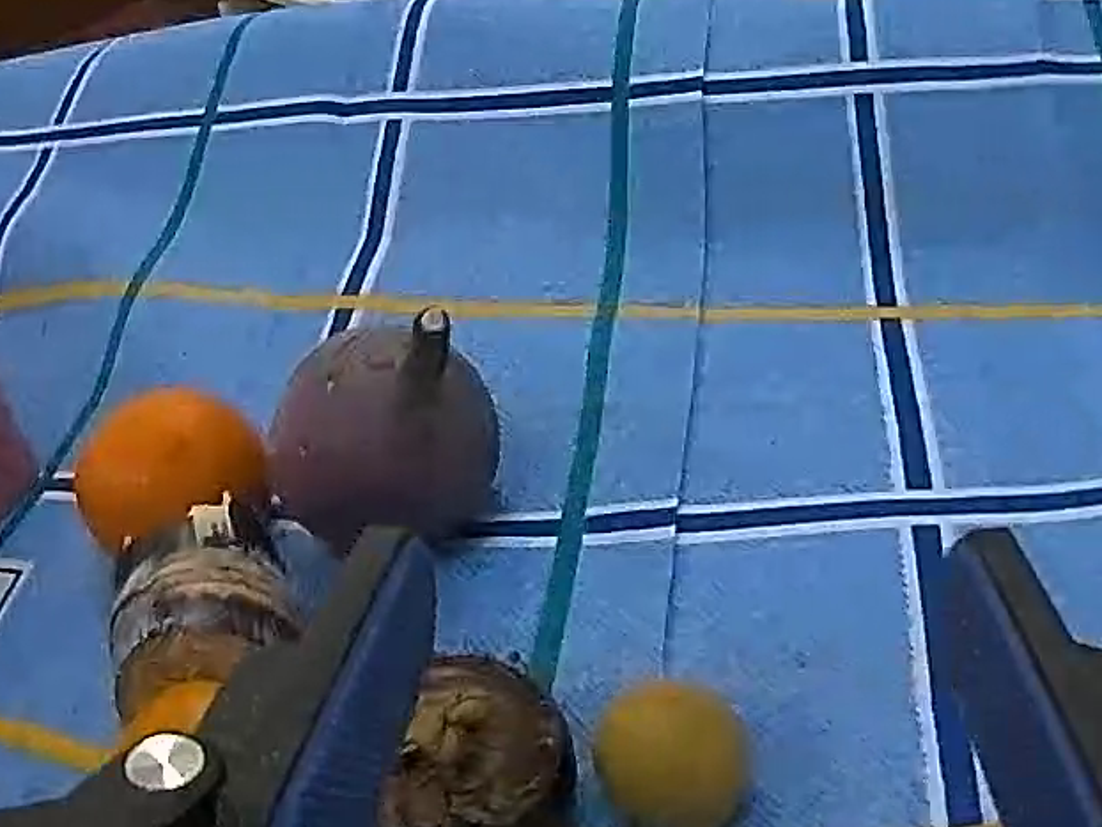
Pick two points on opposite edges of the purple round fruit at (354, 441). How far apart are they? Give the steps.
True span ≈ 5.0 cm
Endpoints: (268, 457), (498, 415)
Apparent span = sqrt((498 - 268)^2 + (457 - 415)^2) = 234 px
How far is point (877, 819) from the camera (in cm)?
15.9
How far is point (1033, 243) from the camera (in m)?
0.297
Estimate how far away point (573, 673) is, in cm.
19.5
